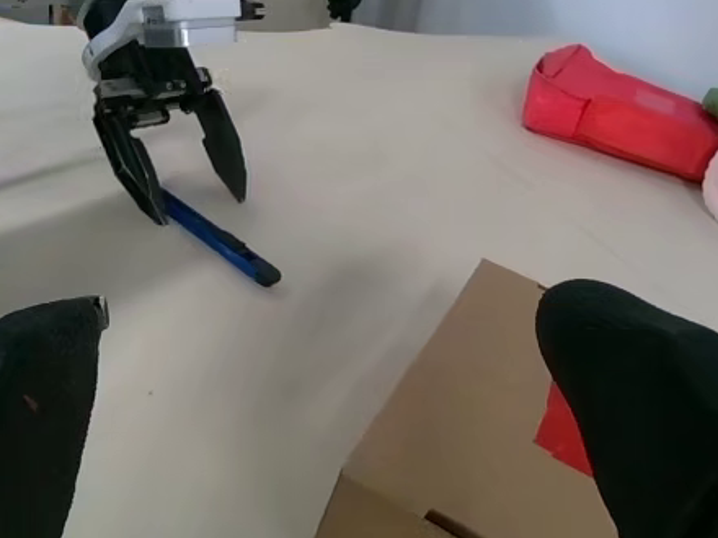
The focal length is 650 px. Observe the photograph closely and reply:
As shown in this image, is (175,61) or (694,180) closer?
(175,61)

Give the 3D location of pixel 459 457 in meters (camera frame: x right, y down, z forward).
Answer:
(0.032, 0.060, 0.209)

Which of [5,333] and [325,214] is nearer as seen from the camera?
[5,333]

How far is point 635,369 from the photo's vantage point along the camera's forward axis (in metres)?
0.08

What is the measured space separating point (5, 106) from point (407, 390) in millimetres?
394

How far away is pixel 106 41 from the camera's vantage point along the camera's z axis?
0.35 metres

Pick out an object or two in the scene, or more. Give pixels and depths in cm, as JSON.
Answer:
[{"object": "box", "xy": [490, 440], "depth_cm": 21.9}]

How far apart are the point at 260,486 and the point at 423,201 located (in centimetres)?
27.8

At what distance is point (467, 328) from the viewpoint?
269 mm

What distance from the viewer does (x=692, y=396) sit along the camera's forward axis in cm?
7.0

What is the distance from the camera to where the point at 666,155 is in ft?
2.04

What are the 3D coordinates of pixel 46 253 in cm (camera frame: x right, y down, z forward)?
(-17.1, -0.9, 33.8)

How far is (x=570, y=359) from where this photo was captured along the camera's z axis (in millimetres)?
95

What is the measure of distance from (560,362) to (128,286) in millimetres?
279

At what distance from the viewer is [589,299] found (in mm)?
93

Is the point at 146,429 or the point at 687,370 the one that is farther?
the point at 146,429

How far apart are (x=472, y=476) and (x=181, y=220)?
24.7 cm

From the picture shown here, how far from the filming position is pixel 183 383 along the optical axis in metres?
0.29
